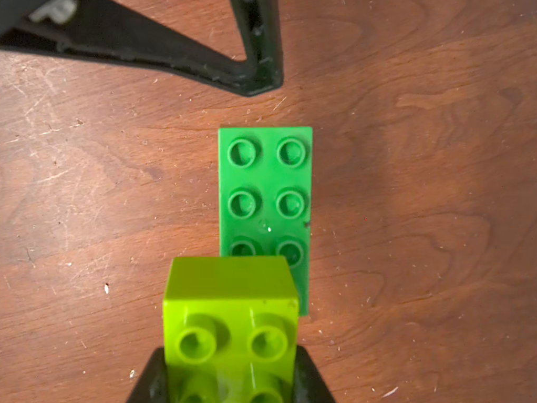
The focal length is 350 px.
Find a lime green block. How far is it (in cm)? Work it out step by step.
Pixel: (229, 310)
Edge pixels: (167, 372), (292, 372)
Size in pixels = 292 - 167 = 125 px
True size: about 3.0 cm
Depth = focal length * true size / size in pixels = 350 * 3.0 / 125 = 8.4 cm
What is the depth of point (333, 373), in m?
0.241
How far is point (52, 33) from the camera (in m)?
0.077
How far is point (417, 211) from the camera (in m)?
0.225
